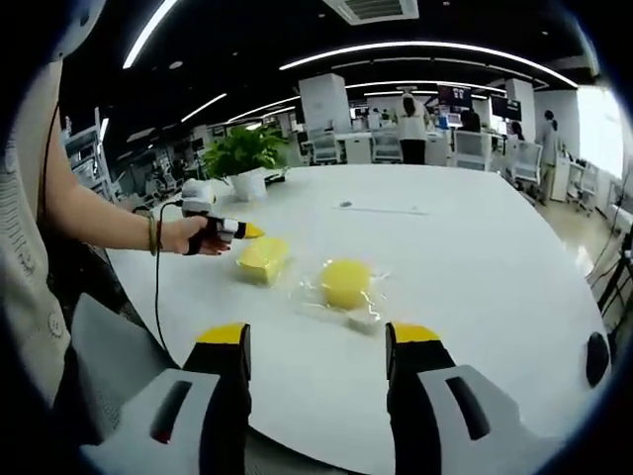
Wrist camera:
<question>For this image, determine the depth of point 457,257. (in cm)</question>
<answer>34.3</answer>
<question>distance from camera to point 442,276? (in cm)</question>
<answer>31.3</answer>
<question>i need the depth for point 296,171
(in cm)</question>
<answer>122.5</answer>
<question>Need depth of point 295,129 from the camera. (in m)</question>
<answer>5.483</answer>
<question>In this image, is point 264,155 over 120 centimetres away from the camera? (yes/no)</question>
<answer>No</answer>
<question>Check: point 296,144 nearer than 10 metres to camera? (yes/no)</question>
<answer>Yes</answer>
